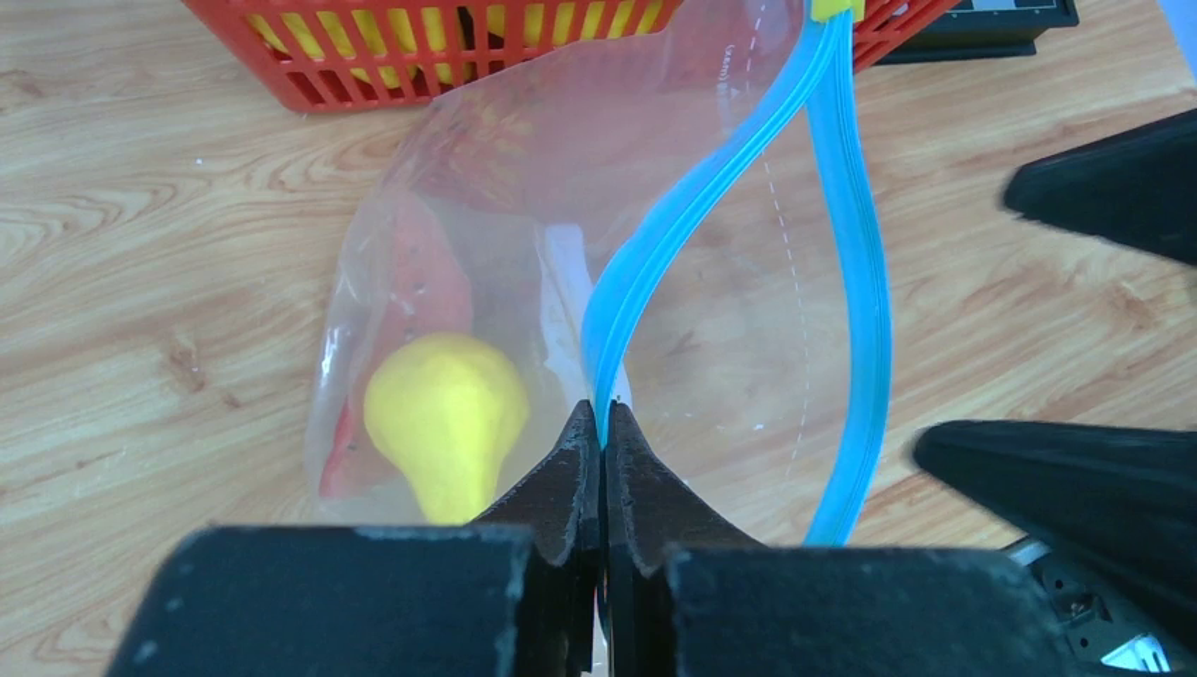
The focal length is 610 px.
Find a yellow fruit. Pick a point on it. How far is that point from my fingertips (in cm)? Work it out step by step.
Where the fingertips would meet: pixel (604, 415), depth ≈ 14.9 cm
Yellow fruit: pixel (446, 398), depth ≈ 25.8 cm
Forward = object depth − fingertip depth = 25.8 − 14.9 = 10.9 cm
Right of the fingertips ≈ -6.7 cm
Down from the fingertips ≈ 0.6 cm
Distance = √(forward² + right² + down²) = √(10.9² + (-6.7)² + 0.6²) = 12.8 cm
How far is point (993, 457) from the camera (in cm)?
10.5
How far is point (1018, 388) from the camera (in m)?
0.427
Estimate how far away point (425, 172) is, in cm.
35.1
